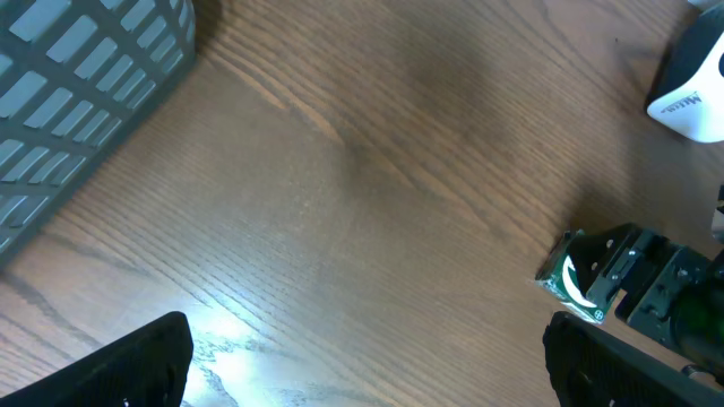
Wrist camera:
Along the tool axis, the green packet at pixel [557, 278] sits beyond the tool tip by 19.9 cm.
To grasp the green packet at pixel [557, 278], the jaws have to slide right.
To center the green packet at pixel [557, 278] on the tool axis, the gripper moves 17.5 cm to the right and 13.5 cm down.
